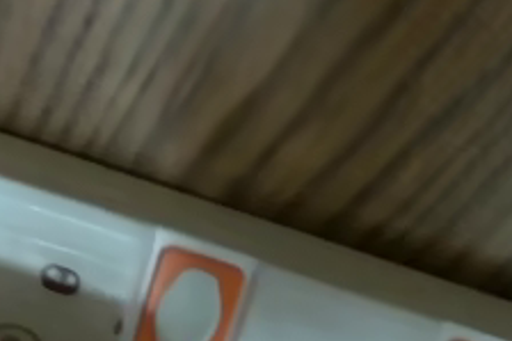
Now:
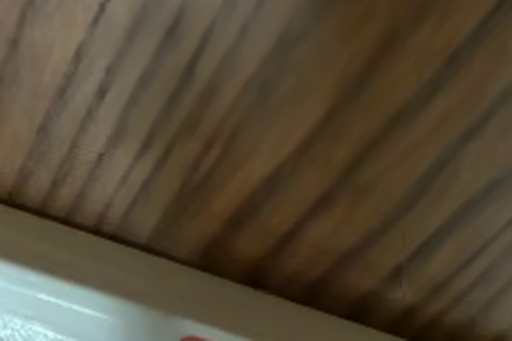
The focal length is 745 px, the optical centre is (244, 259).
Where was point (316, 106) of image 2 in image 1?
[287, 32]
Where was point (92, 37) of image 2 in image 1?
out of view
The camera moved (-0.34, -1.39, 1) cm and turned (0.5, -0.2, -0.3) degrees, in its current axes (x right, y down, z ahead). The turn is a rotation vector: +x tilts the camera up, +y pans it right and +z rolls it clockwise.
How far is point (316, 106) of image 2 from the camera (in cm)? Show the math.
In image 1: (287, 32)
Lens distortion: small
With the camera's turn undone = (287, 32) rotated by (-0.5, 0.2, 0.3) degrees = (291, 39)
Disparity in y = 39 − 106 = -67 px
Pixels from centre = 39 − 259 = -220 px
Depth = (focal length × move down − pixels from centre × move ahead) ÷ disparity = (745 × (-1.39) − (-220) × 1) ÷ (-67) = (-1035.55 − (-220)) ÷ (-67) = -815.55 ÷ (-67) = 12.2 cm
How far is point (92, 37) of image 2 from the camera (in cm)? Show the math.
In image 1: out of view, so can't triangulate
Depth ≈ 12.0 cm
